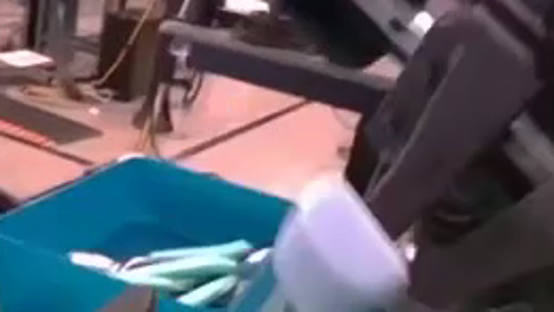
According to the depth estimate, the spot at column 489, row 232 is 158 millimeters from the camera.
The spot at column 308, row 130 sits 4262 millimeters from the camera.
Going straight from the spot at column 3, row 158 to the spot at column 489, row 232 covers 3185 millimeters.
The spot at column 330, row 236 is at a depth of 104 millimeters.
